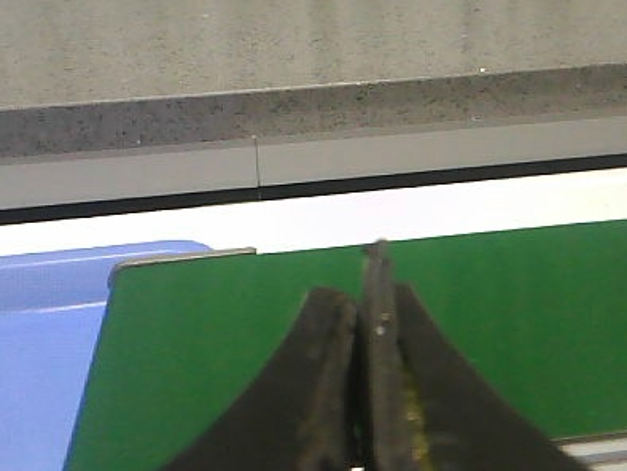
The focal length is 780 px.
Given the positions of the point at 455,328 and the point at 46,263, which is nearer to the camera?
the point at 455,328

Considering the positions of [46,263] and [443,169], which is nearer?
[46,263]

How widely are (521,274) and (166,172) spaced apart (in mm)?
301

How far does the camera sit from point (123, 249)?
519mm

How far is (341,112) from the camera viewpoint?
1.909ft

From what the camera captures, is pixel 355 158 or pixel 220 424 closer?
pixel 220 424

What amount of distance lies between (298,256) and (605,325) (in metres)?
0.165

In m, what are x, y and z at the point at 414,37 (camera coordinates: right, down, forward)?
(0.086, -0.168, 0.648)

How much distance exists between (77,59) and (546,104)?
37.8cm

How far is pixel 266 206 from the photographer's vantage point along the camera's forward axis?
24.19 inches

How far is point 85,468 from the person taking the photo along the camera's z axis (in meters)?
0.329

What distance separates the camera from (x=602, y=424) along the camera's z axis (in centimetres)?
32.7

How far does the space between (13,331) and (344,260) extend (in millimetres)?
218

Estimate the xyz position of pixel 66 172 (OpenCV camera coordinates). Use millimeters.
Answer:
(-184, -48, 595)

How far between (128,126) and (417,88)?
216 millimetres

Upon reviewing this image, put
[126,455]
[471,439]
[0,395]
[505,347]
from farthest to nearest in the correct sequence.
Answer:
[0,395] > [505,347] > [126,455] > [471,439]

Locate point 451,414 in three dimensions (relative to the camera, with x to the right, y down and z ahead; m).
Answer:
(0.013, 0.016, 0.074)

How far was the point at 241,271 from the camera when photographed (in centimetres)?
43.1

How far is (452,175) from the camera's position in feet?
2.039

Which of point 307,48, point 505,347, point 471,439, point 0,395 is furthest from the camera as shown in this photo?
point 307,48

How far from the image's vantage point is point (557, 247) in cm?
43.0

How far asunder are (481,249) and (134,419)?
0.661 ft

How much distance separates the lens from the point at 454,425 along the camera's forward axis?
0.235ft
